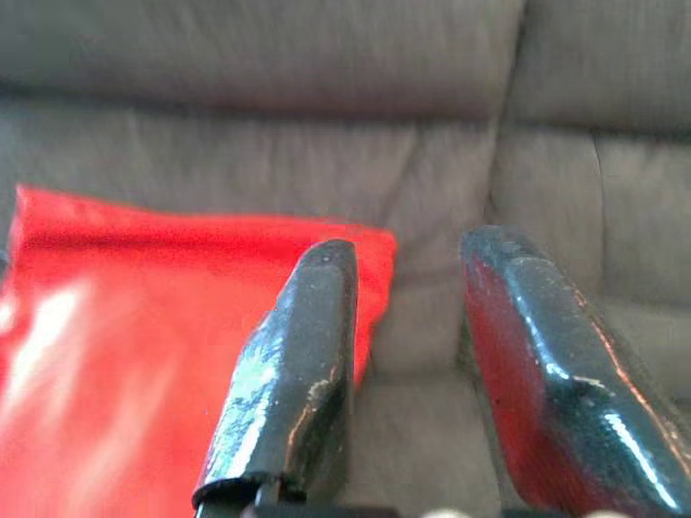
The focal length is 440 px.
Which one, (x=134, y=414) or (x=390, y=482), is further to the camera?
(x=390, y=482)

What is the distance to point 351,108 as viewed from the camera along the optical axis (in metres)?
0.47

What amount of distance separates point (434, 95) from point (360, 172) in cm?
11.3

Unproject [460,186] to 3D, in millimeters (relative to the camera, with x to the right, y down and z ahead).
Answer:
(134, -76, 507)

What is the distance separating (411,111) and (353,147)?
0.07 m

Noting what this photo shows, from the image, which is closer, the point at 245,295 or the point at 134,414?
the point at 134,414

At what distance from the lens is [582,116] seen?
1.535ft

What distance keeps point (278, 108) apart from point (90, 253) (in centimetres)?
25.5

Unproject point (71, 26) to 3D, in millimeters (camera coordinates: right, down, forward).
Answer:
(-275, -226, 438)

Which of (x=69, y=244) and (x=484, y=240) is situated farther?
(x=69, y=244)

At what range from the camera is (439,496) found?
439mm

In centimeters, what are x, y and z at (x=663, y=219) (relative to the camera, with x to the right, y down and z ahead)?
(35.7, -3.5, 48.6)

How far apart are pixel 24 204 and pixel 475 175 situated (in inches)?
19.88

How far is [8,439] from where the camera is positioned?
344 mm

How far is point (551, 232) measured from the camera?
1.662 feet

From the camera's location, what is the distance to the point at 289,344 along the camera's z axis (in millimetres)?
61

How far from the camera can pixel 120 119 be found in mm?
489

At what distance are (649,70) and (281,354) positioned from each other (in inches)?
20.37

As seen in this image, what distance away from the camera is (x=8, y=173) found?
497mm

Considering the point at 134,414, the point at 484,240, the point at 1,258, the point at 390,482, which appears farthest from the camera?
the point at 1,258

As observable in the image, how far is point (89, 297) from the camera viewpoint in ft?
1.43

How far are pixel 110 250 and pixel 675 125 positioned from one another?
0.61 meters

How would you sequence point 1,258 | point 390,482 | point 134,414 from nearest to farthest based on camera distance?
1. point 134,414
2. point 390,482
3. point 1,258
